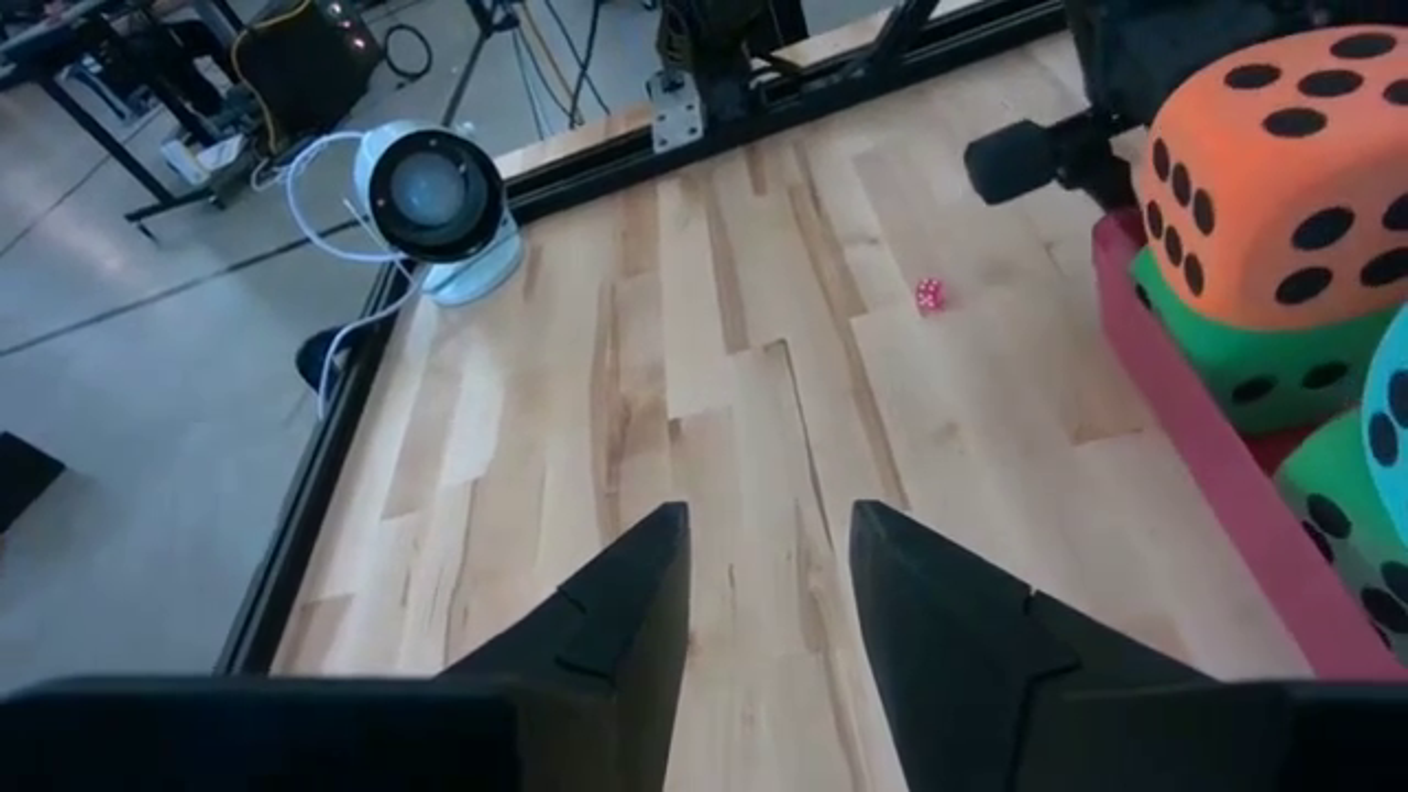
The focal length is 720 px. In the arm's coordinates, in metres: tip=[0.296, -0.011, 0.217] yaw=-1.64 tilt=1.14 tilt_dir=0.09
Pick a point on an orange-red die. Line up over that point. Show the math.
Orange-red die: pixel (1272, 168)
Spot straight below the gripper: below the picture
Error right in the picture ≈ 0.139 m
Error up in the picture ≈ 0.124 m
Picture right, in the arm's axes = (cos(yaw), sin(yaw)) = (cos(-1.64), sin(-1.64)) = (-0.069, -0.998)
Picture up, in the arm's axes = (-sin(yaw), cos(yaw)) = (0.998, -0.069)
Move = error right × picture right + error up × picture up = 0.139 × (-0.069, -0.998) + 0.124 × (0.998, -0.069) = (0.114, -0.147) m
Goal = tip + move = (0.296, -0.011) + (0.114, -0.147) = (0.410, -0.158) m
Length of the move = √(0.114² + (-0.147)²) = 0.186 m
Already lined up (within 0.02 m)? 0.186 ≥ 0.02, so no
